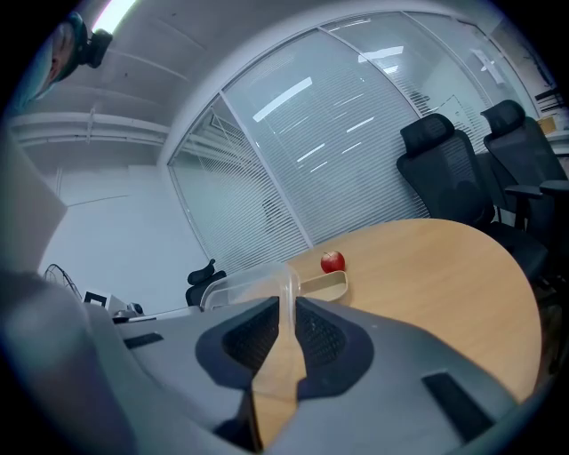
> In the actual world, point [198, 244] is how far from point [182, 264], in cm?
Approximately 28.3cm.
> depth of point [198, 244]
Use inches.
Approximately 54.7in.
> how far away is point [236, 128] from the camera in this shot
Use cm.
Approximately 96.4cm.
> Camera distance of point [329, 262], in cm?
Approximately 42.2cm.
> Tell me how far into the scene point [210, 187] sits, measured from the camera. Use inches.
Approximately 47.0in.
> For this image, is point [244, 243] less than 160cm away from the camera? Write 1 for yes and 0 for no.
1
